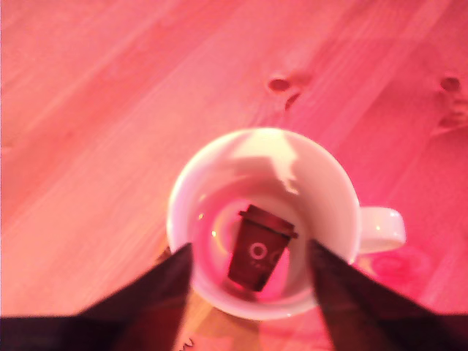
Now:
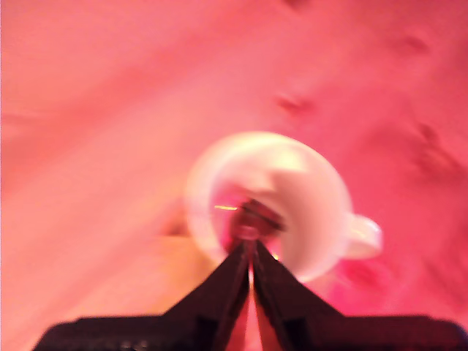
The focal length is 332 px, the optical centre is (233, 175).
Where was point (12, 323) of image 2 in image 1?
out of view
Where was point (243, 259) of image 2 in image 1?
on the gripper
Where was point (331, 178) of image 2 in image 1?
[329, 167]
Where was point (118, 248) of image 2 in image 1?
[111, 275]
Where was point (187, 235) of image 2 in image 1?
hidden
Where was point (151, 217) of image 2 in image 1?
[143, 235]
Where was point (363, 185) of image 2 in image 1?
[379, 160]
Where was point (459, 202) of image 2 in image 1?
out of view
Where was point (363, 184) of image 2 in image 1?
[380, 159]
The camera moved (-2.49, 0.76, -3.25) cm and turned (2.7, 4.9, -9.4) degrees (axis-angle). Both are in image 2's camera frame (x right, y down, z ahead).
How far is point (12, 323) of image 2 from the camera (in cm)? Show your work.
Same point in image 1: out of view, so can't triangulate
Depth by eye ≈ 21.2 cm
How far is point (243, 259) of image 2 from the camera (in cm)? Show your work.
Same point in image 1: it moves with the camera, so can't triangulate
Depth by eye ≈ 11.3 cm
